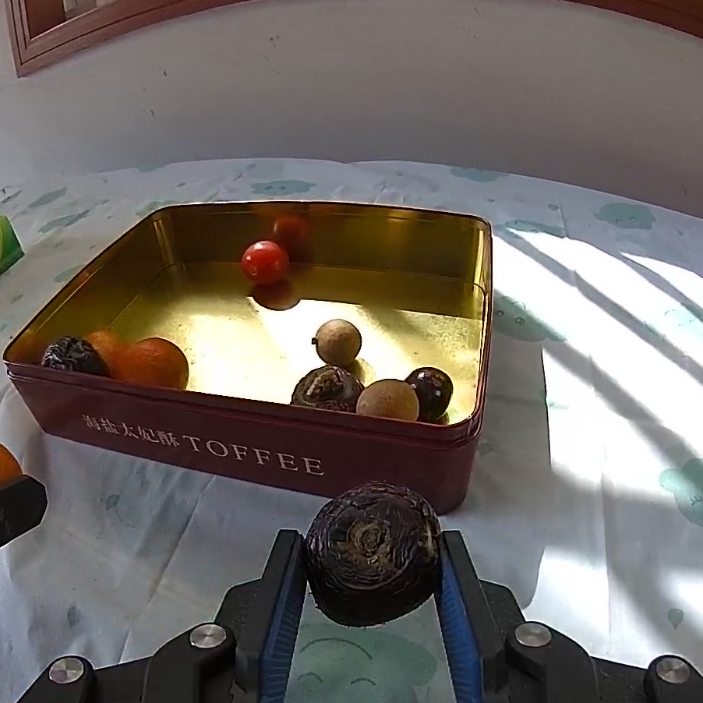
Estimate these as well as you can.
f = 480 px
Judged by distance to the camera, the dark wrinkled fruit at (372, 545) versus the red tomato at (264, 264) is closer.
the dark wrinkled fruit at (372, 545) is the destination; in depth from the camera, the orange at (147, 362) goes closer
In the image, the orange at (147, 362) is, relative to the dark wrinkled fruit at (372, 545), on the left.
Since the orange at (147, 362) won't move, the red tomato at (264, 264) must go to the left in the image to meet it.
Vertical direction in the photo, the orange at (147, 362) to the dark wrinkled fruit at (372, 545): down.
